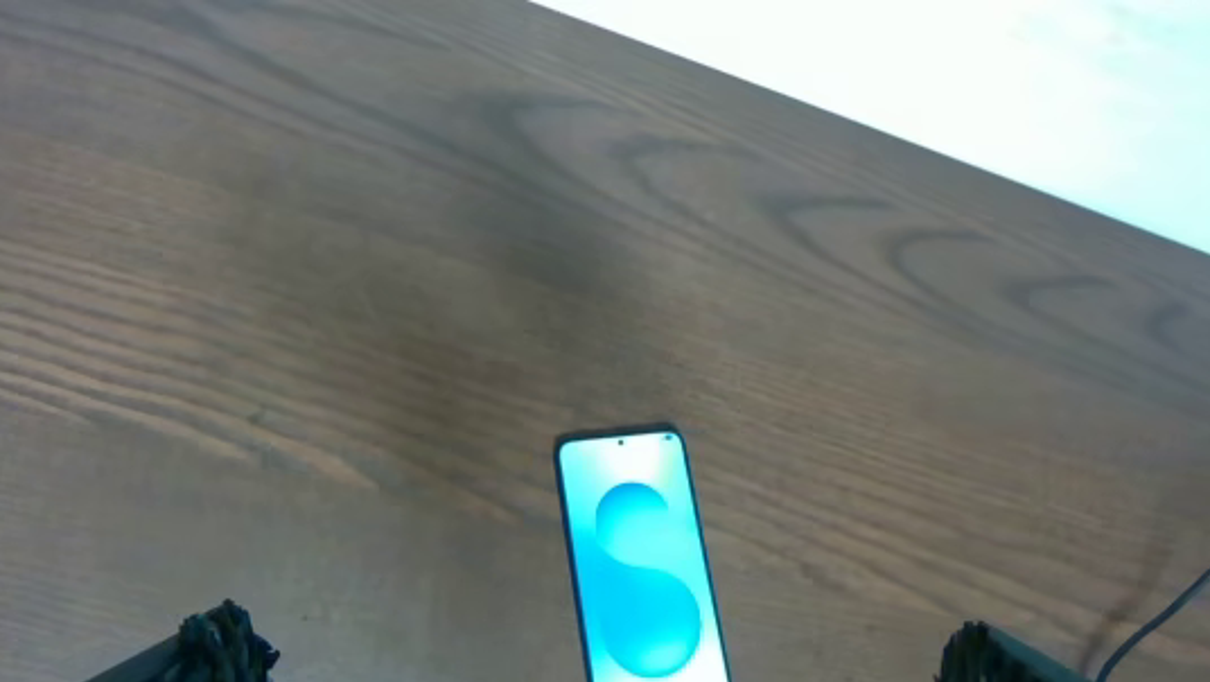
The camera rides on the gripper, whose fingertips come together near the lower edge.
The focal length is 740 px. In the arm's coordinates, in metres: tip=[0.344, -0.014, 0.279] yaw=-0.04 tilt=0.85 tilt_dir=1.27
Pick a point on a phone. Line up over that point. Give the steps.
Phone: at (653, 646)
Spot straight below the gripper: (427, 675)
Offset right in the picture ≈ 0.112 m
Offset up in the picture ≈ 0.016 m
Picture right, in the arm's axes = (cos(yaw), sin(yaw)) = (cos(-0.04), sin(-0.04)) = (0.999, -0.040)
Picture up, in the arm's axes = (-sin(yaw), cos(yaw)) = (0.040, 0.999)
Move = offset right × picture right + offset up × picture up = 0.112 × (0.999, -0.040) + 0.016 × (0.040, 0.999) = (0.113, 0.012) m
Goal = tip + move = (0.344, -0.014) + (0.113, 0.012) = (0.457, -0.002) m
Length of the move = √(0.113² + 0.012²) = 0.114 m
Already lined up (within 0.02 m)? 0.114 ≥ 0.02, so no
